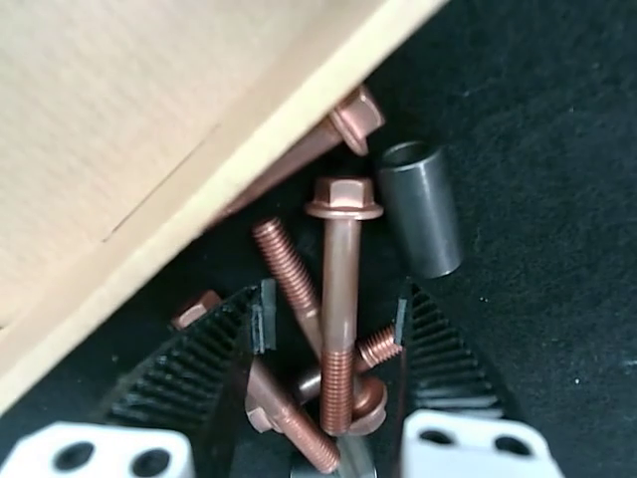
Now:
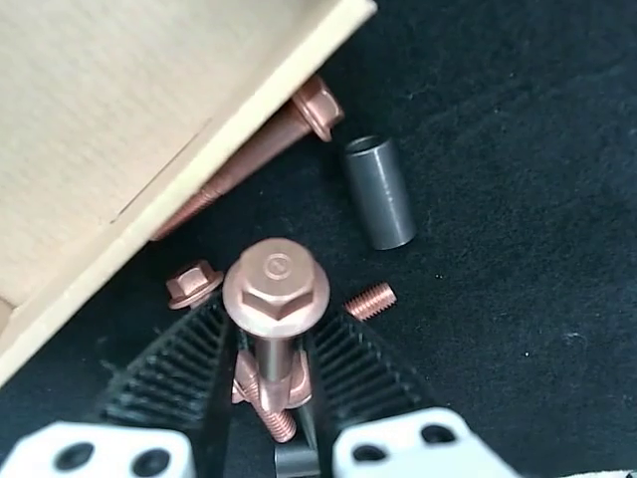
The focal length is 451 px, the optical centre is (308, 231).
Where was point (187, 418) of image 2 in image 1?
on the gripper
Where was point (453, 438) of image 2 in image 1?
on the gripper
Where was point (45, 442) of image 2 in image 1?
on the gripper
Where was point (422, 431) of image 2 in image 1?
on the gripper
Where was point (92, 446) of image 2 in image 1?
on the gripper
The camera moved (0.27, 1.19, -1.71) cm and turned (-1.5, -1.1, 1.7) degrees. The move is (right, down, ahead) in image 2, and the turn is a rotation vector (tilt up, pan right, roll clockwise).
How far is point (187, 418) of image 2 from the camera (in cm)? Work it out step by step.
Same point in image 1: it moves with the camera, so can't triangulate
Depth ≈ 8.3 cm
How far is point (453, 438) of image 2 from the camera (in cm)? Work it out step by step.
Same point in image 1: it moves with the camera, so can't triangulate
Depth ≈ 7.7 cm
